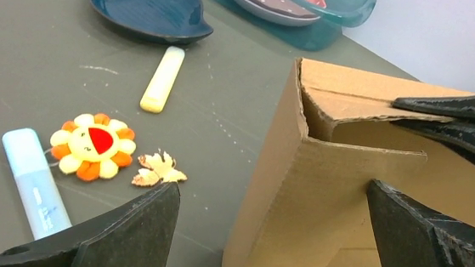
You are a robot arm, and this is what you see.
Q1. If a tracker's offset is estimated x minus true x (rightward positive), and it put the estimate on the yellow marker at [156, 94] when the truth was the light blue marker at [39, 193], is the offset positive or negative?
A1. Positive

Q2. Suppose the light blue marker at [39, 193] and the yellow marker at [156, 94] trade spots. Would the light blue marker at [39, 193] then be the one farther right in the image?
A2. Yes

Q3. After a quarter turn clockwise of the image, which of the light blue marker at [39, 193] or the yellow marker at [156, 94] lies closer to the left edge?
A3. The light blue marker

